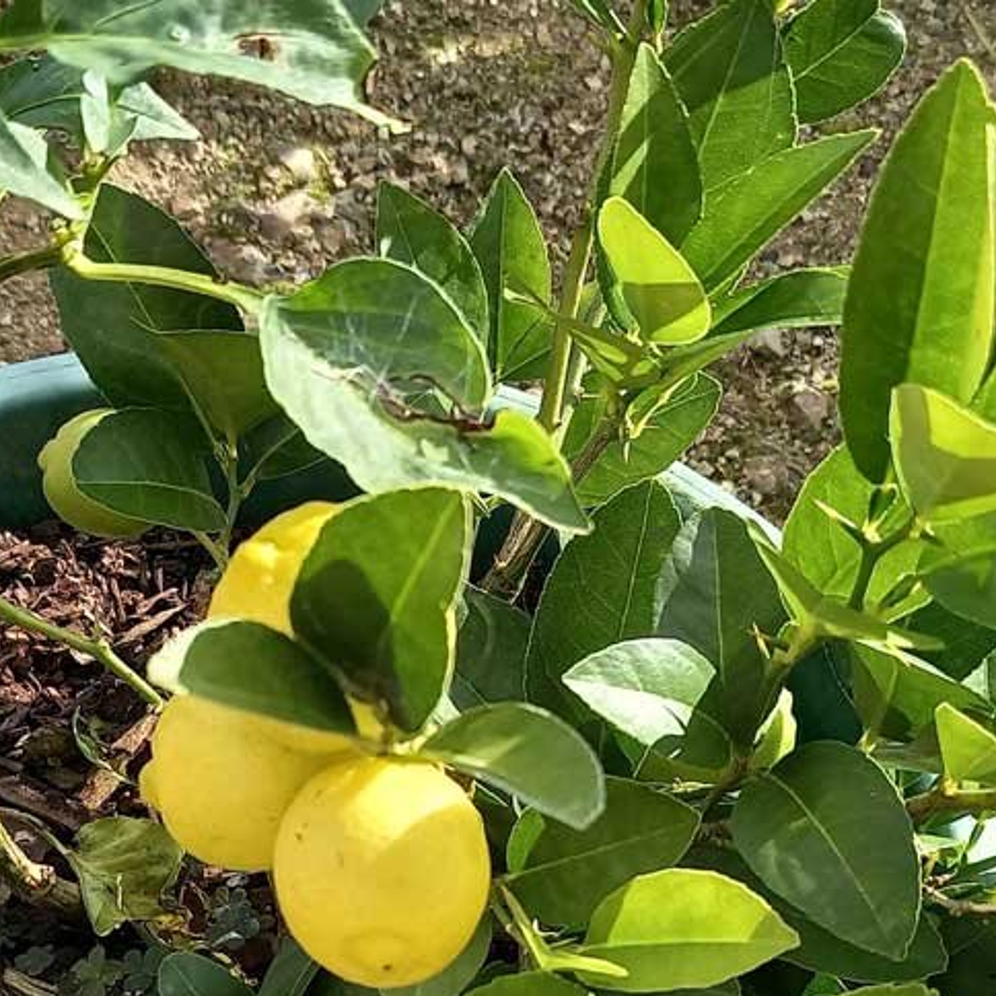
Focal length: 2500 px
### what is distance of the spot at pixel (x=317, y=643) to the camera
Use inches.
I'd estimate 21.2 in.

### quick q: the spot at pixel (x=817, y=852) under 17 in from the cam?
no

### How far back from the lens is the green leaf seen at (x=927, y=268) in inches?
I'd say 21.0 in.

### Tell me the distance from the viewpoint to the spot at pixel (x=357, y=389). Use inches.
That's 21.0 in.

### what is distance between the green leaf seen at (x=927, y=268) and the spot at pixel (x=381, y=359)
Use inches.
About 4.6 in.

